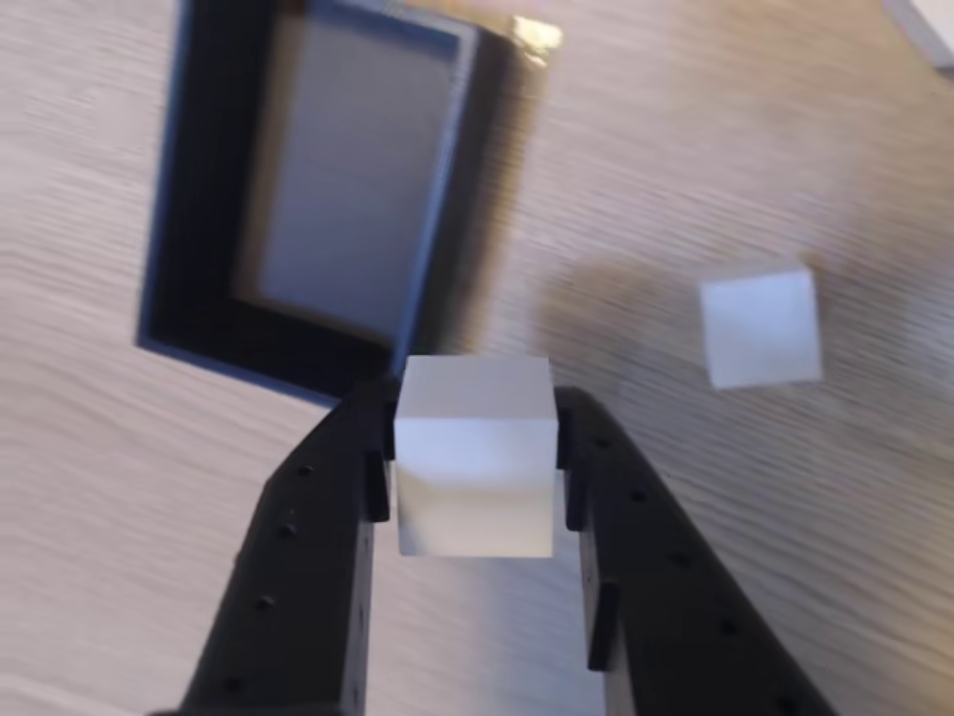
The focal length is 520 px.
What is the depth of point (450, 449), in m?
0.11
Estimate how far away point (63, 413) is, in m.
0.20
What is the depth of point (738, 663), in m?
0.07
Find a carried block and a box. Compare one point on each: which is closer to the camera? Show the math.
Carried block: pixel (473, 473), depth ≈ 11.0 cm
Box: pixel (210, 179), depth ≈ 15.6 cm
Comparison: 11.0 < 15.6
Closer to the camera: carried block
